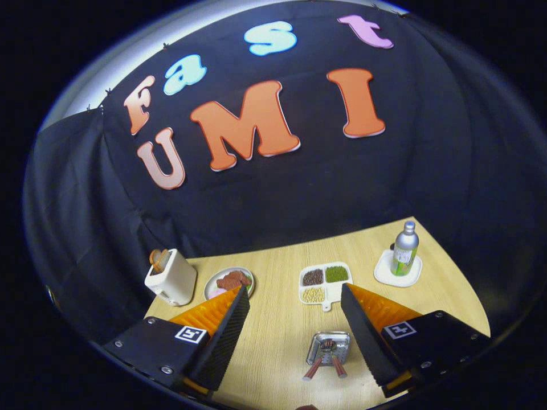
[request] Give the depth of the toaster relative to the camera.
[reply] 52.3 centimetres
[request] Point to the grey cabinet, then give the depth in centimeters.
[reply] not visible
[request] Range to the spot at pixel (432, 244)?
[reply] 42.7 centimetres
[request] At which pixel can you see the wooden desk, and how far away, in centimeters?
[reply] (277, 319), 41.3 centimetres
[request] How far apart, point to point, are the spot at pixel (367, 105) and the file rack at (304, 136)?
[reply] not in the image
